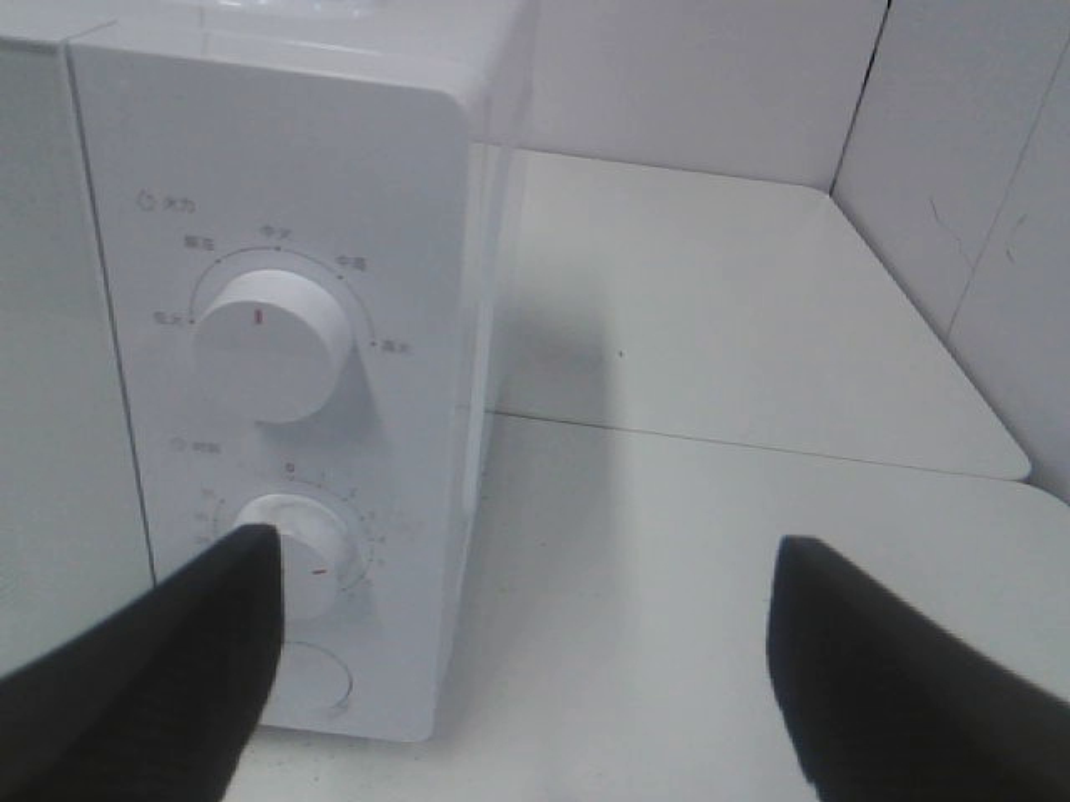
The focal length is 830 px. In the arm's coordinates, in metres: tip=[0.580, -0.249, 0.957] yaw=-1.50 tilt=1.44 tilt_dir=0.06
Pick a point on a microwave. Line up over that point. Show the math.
Microwave: at (261, 192)
Going straight down, the gripper lands: below the image
Offset right in the image ≈ -0.066 m
Offset up in the image ≈ 0.108 m
Image right, in the arm's axes = (cos(yaw), sin(yaw)) = (cos(-1.50), sin(-1.50)) = (0.071, -0.997)
Image up, in the arm's axes = (-sin(yaw), cos(yaw)) = (0.997, 0.071)
Move = offset right × image right + offset up × image up = -0.066 × (0.071, -0.997) + 0.108 × (0.997, 0.071) = (0.103, 0.073) m
New position = tip + move = (0.580, -0.249) + (0.103, 0.073) = (0.683, -0.176) m
Distance to move = √(0.103² + 0.073²) = 0.126 m
Already lined up (within 0.02 m)? 0.126 ≥ 0.02, so no
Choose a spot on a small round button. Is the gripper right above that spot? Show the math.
Small round button: at (273, 338)
Going straight down, the gripper lands: below the image
Offset right in the image ≈ -0.062 m
Offset up in the image ≈ 0.095 m
Image right, in the arm's axes = (cos(yaw), sin(yaw)) = (cos(-1.50), sin(-1.50)) = (0.071, -0.997)
Image up, in the arm's axes = (-sin(yaw), cos(yaw)) = (0.997, 0.071)
Move = offset right × image right + offset up × image up = -0.062 × (0.071, -0.997) + 0.095 × (0.997, 0.071) = (0.090, 0.069) m
New position = tip + move = (0.580, -0.249) + (0.090, 0.069) = (0.670, -0.180) m
Distance to move = √(0.090² + 0.069²) = 0.113 m
Lined up (within 0.02 m)? 0.113 ≥ 0.02, so no
